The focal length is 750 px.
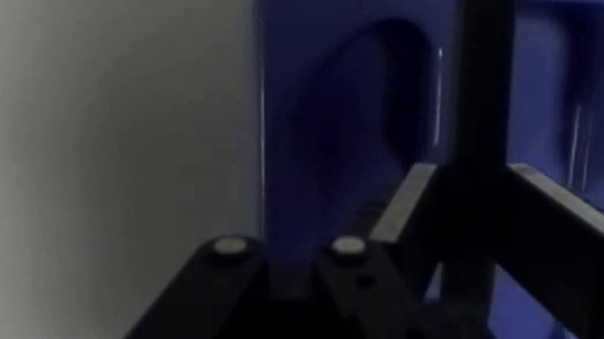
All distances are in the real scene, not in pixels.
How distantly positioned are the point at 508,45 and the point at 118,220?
25.6cm

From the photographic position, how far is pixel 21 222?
0.376m

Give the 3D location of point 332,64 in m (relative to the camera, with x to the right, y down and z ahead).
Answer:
(0.012, -0.041, 0.292)

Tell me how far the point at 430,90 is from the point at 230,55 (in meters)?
0.092

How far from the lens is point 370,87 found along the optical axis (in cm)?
31.4

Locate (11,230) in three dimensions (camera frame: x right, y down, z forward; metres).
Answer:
(-0.143, 0.030, 0.379)

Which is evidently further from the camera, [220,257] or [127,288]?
[127,288]

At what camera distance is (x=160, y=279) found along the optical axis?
1.224 ft

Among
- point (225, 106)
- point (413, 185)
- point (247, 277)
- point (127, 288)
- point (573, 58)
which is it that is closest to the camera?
point (247, 277)

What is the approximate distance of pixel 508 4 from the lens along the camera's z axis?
149 millimetres

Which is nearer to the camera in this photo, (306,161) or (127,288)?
(306,161)

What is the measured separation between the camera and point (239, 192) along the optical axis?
1.151ft

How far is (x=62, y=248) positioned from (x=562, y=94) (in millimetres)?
246

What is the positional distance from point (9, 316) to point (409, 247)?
1.039 feet

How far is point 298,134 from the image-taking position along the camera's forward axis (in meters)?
0.300

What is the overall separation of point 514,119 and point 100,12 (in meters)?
0.187

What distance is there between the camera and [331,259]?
124mm

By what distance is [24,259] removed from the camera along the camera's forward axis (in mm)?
382

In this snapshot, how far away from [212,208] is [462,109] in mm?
216

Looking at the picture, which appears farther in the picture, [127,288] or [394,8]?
[127,288]

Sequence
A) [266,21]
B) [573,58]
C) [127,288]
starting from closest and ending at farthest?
1. [266,21]
2. [573,58]
3. [127,288]

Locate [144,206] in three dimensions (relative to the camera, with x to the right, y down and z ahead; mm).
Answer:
(-74, 17, 362)

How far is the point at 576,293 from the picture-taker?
13.8cm
